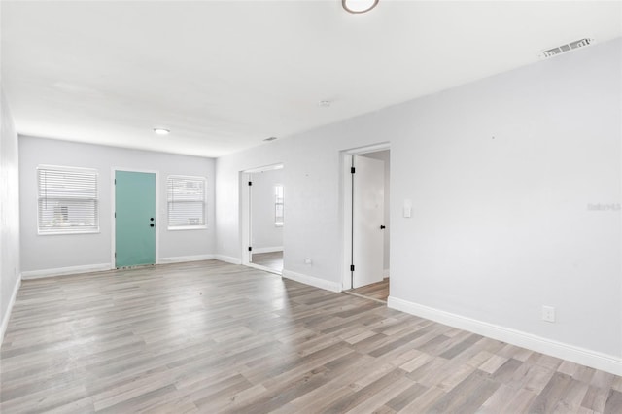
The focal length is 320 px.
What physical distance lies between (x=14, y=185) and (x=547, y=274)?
22.5ft

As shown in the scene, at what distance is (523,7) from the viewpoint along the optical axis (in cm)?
212

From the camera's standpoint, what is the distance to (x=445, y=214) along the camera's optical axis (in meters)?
3.58

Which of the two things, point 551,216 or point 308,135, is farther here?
point 308,135

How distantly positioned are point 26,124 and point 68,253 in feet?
8.33

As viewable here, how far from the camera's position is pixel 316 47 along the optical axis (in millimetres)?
2641

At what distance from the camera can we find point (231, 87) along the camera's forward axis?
352 centimetres

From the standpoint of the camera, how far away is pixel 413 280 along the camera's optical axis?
12.8ft

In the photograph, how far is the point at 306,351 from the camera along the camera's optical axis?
2.86 m

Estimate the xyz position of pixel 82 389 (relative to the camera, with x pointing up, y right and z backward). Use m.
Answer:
(-1.29, -1.62, -2.26)

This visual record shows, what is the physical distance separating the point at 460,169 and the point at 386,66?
136cm

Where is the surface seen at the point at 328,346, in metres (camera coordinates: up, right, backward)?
(-1.29, 0.17, -2.96)

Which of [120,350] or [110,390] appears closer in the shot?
[110,390]

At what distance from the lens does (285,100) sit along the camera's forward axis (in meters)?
3.92

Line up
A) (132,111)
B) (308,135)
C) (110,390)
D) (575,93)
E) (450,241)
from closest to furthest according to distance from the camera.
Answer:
(110,390), (575,93), (450,241), (132,111), (308,135)

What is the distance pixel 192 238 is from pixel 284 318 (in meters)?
4.94

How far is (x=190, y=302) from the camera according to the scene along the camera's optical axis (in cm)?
435

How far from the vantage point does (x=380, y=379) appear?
94.3 inches

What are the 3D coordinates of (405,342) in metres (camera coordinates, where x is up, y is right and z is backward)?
(-1.29, 0.90, -3.06)

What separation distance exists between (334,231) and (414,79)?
8.20 ft

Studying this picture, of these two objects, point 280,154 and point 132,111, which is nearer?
point 132,111

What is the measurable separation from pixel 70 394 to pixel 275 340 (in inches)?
62.3

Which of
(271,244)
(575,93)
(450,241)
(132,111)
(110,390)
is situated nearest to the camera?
(110,390)
